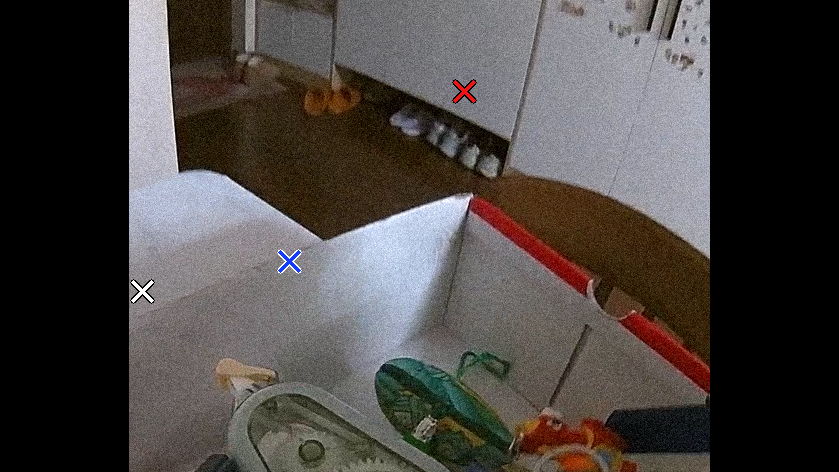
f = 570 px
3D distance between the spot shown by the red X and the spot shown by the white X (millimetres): 1887
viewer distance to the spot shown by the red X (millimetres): 2131
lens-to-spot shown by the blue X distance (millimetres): 266
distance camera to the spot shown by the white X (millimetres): 382
